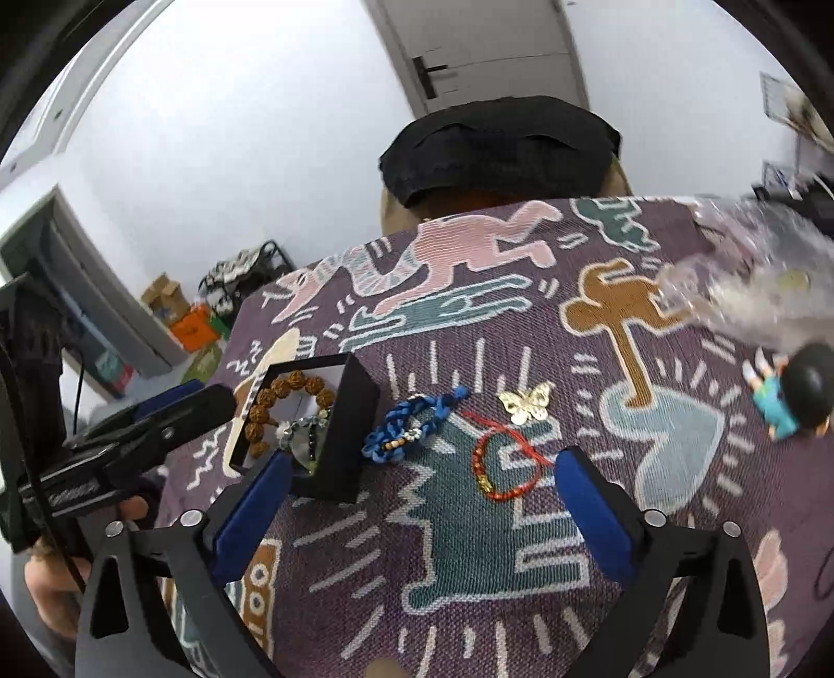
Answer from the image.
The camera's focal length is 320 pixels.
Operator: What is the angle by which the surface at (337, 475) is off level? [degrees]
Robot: 90 deg
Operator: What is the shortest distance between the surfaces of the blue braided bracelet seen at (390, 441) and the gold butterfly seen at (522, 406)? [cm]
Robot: 2.7 cm
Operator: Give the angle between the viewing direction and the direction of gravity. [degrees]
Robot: 48 deg
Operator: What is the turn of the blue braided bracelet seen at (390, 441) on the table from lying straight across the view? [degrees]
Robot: 41 deg
